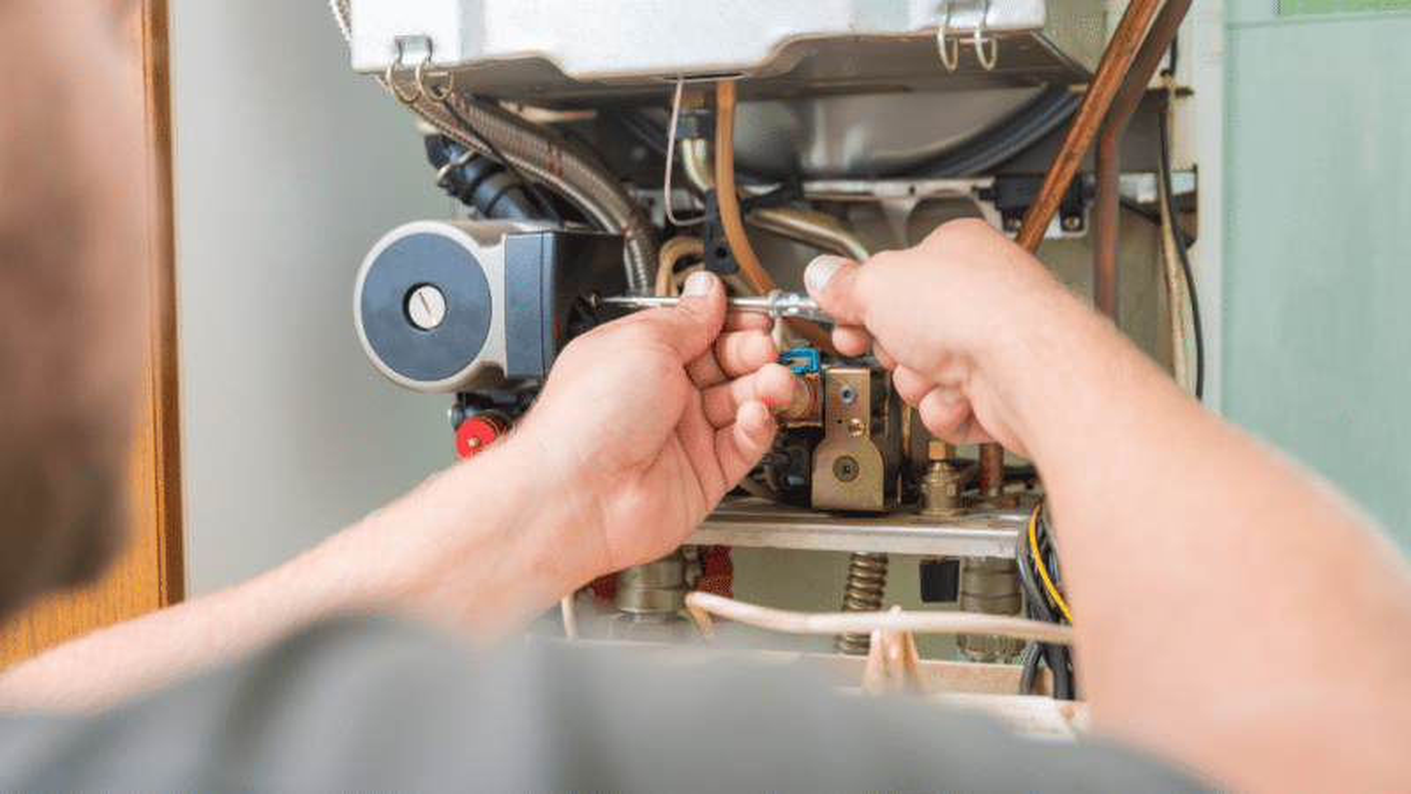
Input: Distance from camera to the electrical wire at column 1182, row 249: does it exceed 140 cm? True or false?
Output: False.
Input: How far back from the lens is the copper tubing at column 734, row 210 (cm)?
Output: 84.2 cm.
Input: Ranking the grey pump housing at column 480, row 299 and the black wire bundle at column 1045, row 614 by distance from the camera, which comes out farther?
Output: The grey pump housing.
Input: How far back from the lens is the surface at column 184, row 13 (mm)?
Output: 869 mm.
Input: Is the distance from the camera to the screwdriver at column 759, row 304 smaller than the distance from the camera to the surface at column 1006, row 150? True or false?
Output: True.
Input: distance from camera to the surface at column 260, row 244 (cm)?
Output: 94.5 cm.
